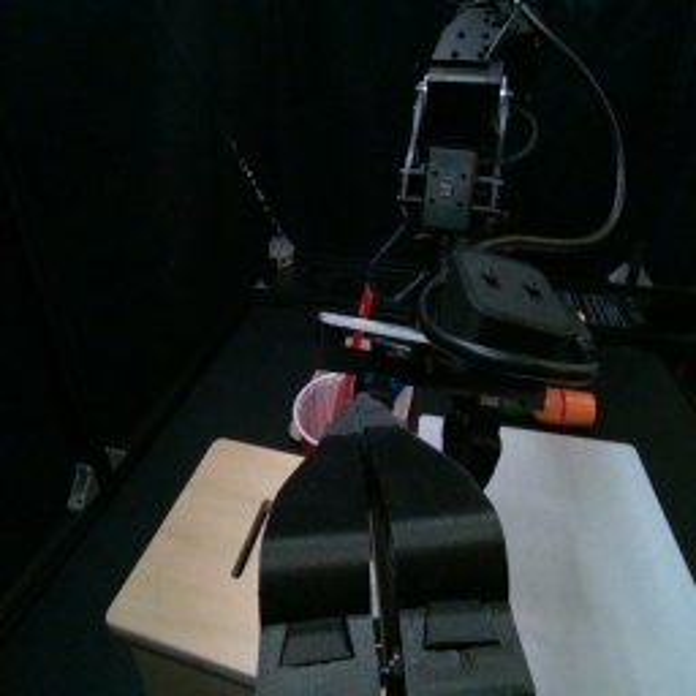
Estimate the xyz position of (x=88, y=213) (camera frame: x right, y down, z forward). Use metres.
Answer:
(-0.291, -0.119, 0.465)

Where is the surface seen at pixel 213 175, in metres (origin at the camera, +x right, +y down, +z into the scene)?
(-0.232, -0.232, 0.718)

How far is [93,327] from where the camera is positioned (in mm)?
478

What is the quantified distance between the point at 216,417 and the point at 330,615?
54.0 cm

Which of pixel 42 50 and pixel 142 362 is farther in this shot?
pixel 142 362

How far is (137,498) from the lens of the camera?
47.6 cm

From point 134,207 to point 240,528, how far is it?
38.0 centimetres

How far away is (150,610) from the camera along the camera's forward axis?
27.0cm

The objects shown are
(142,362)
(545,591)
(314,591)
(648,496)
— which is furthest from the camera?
(142,362)

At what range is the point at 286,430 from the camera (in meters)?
0.552

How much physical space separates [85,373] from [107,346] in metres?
0.041

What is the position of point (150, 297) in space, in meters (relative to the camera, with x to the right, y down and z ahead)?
(-0.271, -0.060, 0.573)

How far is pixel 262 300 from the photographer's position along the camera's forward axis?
2.668 ft

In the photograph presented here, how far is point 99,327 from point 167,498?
17.0cm

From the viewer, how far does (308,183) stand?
3.448 feet

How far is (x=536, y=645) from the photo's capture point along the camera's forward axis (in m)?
0.340

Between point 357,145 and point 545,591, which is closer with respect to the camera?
point 545,591

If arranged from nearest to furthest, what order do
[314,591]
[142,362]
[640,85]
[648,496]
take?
[314,591] < [648,496] < [142,362] < [640,85]

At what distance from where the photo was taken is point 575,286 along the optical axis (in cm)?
80.6

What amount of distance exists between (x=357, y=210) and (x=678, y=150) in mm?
673

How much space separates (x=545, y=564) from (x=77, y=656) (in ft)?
1.384

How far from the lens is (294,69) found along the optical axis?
0.965 m

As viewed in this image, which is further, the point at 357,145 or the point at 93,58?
the point at 357,145
